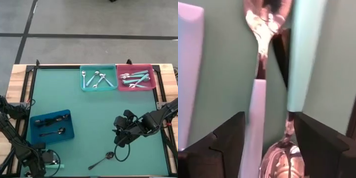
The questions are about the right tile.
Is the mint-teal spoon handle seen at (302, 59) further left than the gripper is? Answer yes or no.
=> No.
